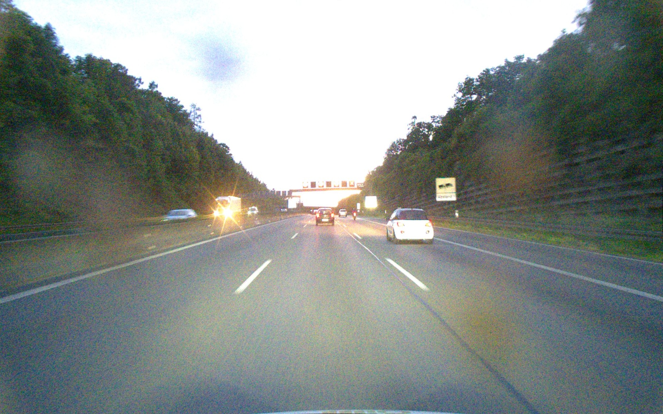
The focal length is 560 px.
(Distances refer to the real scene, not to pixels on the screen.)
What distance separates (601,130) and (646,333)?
86.3ft

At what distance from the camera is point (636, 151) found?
87.9ft

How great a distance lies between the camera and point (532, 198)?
39.3 meters

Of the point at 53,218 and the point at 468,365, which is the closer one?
the point at 468,365

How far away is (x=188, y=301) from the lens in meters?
9.06

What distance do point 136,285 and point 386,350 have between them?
262 inches

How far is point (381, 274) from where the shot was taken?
12510mm

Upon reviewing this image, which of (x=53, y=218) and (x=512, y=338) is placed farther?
(x=53, y=218)

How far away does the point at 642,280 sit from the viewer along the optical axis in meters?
11.6

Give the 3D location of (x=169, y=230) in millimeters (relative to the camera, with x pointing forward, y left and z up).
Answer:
(21692, 6513, -999)

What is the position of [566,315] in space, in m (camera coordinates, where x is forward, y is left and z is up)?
(7.93, -3.26, -1.52)

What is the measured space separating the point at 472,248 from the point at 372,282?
34.0 feet

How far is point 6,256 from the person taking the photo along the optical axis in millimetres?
10549

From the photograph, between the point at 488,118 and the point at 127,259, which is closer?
the point at 127,259

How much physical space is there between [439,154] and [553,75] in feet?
116

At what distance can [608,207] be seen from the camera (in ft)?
92.5

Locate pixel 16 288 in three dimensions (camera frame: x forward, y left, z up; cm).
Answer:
(1042, 599, -152)

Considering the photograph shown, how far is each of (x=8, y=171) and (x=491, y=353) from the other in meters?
66.5

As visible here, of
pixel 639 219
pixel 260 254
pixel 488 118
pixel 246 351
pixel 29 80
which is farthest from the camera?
pixel 29 80

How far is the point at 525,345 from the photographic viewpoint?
6.23 meters

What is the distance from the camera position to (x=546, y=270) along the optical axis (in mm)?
13426

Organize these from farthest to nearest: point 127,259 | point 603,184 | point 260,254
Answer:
point 603,184 → point 260,254 → point 127,259

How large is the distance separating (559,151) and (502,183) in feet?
33.3
